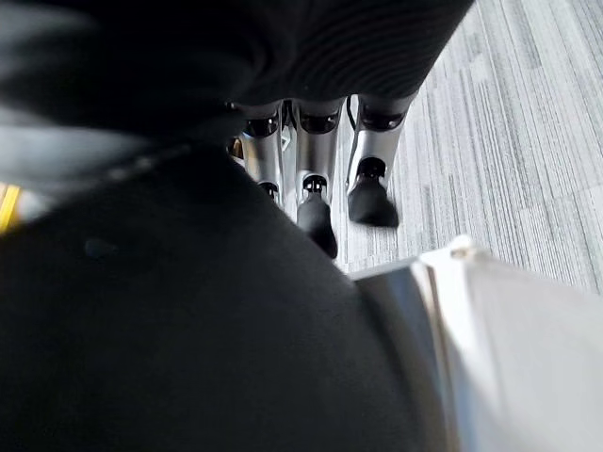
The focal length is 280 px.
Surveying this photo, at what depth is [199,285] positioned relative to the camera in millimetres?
43

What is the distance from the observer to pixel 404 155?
0.88 m

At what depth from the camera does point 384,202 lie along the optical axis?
12.6cm

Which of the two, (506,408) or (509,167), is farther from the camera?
(509,167)

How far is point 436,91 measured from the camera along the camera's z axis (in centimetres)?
81.0

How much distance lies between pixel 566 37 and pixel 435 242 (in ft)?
1.60

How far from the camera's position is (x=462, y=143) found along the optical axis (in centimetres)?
71.9

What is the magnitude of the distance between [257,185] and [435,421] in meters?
0.09

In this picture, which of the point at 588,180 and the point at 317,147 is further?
the point at 588,180

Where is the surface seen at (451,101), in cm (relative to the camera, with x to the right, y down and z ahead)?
(42.5, -36.8, 76.3)

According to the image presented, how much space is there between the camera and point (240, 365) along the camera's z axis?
0.129 ft

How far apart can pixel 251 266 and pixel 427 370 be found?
2.94 inches

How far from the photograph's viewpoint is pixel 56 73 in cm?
3.4

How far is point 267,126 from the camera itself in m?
0.12

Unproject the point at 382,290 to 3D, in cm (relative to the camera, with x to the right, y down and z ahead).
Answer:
(3.0, 1.8, 9.5)

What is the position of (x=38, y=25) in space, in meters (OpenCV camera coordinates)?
(-0.028, -0.024, 0.031)

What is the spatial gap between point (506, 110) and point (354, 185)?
0.72 metres

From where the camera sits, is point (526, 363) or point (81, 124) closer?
point (81, 124)

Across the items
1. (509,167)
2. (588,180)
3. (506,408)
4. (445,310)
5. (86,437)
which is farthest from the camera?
(509,167)

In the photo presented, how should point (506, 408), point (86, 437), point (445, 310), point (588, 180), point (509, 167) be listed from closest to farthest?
point (86, 437) < point (506, 408) < point (445, 310) < point (588, 180) < point (509, 167)

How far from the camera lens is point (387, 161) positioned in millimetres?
127

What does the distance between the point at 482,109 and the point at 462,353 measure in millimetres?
794

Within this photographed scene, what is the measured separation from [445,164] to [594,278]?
0.40 m
